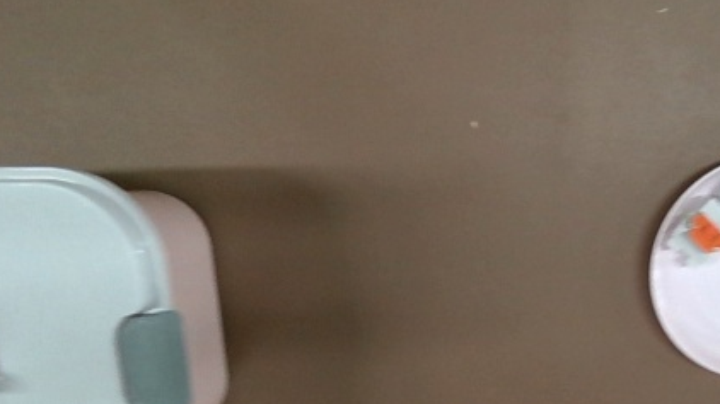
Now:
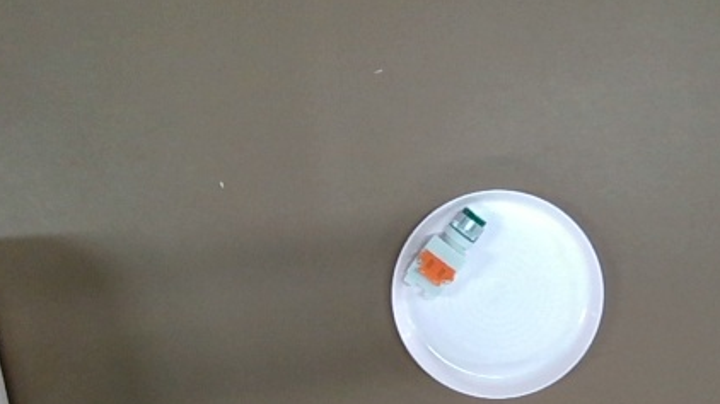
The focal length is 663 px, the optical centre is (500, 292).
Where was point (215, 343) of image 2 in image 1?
[446, 297]
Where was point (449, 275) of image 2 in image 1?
out of view
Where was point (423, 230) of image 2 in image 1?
[694, 192]
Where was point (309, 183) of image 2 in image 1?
[571, 129]
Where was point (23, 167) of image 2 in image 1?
[259, 89]
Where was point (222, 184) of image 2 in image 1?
[475, 124]
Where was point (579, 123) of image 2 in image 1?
out of view
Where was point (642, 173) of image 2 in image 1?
out of view
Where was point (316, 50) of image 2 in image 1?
out of view
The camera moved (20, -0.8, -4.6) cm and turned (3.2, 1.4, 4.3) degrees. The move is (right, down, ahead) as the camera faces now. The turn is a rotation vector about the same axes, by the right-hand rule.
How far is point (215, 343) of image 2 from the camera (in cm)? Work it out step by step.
In image 1: (446, 297)
Lens distortion: small
Without the rotation = (446, 297) rotated by (-3.2, -1.4, -4.3) degrees = (431, 339)
Parallax in x = 431 - 215 = 216 px
Pixels from centre = 431 - 500 = -69 px
Depth = (focal length * move right - pixels from centre * move ahead) / parallax = (663 * 20 - (-69) * (-4.6)) / 216 = (13260 - 317.4) / 216 = 12942.6 / 216 = 59.9 cm
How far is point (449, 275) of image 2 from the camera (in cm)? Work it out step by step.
In image 1: out of view, so can't triangulate
Depth: about 55.9 cm
